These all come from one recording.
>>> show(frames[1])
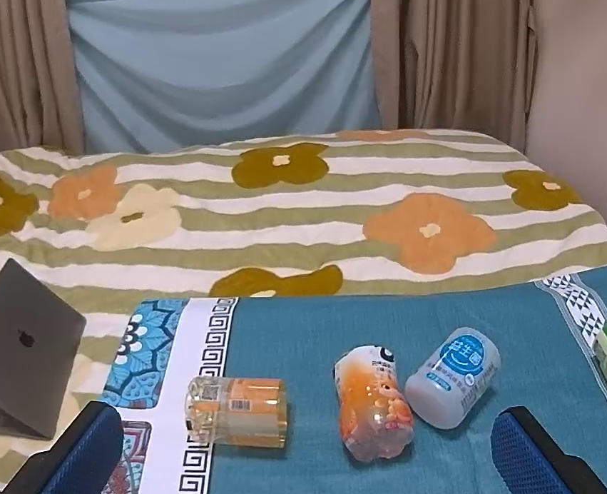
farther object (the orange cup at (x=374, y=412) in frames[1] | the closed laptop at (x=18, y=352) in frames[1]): the closed laptop
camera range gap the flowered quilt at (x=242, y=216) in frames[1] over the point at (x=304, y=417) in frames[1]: 62.7 cm
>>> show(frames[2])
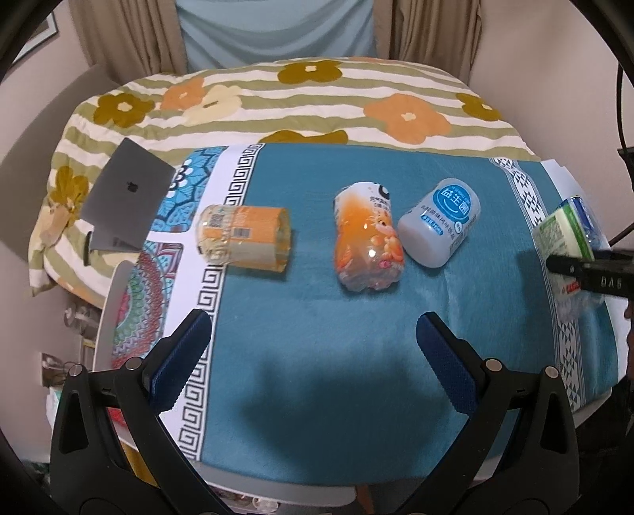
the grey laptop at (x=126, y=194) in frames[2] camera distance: 47.0 cm
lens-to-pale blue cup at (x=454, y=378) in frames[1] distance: 32.7 cm
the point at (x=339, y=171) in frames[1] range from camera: 113.0 cm
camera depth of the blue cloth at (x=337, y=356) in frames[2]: 19.5 cm
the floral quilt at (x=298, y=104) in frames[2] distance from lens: 70.5 cm
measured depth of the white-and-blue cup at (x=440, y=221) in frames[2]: 18.6 cm
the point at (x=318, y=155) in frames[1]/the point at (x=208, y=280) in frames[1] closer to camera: the point at (x=208, y=280) in frames[1]
